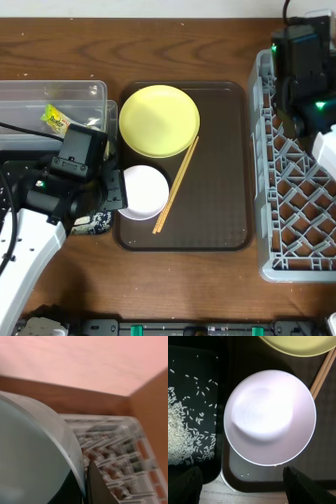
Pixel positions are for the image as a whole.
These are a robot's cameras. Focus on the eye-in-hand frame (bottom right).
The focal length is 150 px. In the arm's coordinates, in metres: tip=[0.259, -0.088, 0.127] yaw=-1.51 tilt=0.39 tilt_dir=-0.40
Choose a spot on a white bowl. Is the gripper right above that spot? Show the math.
White bowl: at (270, 416)
Where the gripper would land: (226, 439)
Offset right in the image ≈ 0.071 m
Offset up in the image ≈ 0.026 m
Image right, in the arm's axes = (cos(yaw), sin(yaw)) = (cos(-1.51), sin(-1.51)) = (0.061, -0.998)
Image up, in the arm's axes = (-sin(yaw), cos(yaw)) = (0.998, 0.061)
Move = offset right * image right + offset up * image up = 0.071 * (0.061, -0.998) + 0.026 * (0.998, 0.061) = (0.030, -0.069) m
Goal = tip + move = (0.259, -0.088) + (0.030, -0.069) = (0.289, -0.157) m
Distance to move = sqrt(0.030^2 + (-0.069)^2) = 0.075 m
Lined up (within 0.02 m)? 0.075 >= 0.02, so no
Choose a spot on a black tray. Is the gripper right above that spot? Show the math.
Black tray: at (184, 354)
Where the gripper would land: (226, 439)
Offset right in the image ≈ -0.054 m
Offset up in the image ≈ 0.108 m
Image right, in the arm's axes = (cos(yaw), sin(yaw)) = (cos(-1.51), sin(-1.51)) = (0.061, -0.998)
Image up, in the arm's axes = (-sin(yaw), cos(yaw)) = (0.998, 0.061)
Move = offset right * image right + offset up * image up = -0.054 * (0.061, -0.998) + 0.108 * (0.998, 0.061) = (0.104, 0.060) m
Goal = tip + move = (0.259, -0.088) + (0.104, 0.060) = (0.363, -0.028) m
Distance to move = sqrt(0.104^2 + 0.060^2) = 0.120 m
Lined up (within 0.02 m)? 0.120 >= 0.02, so no
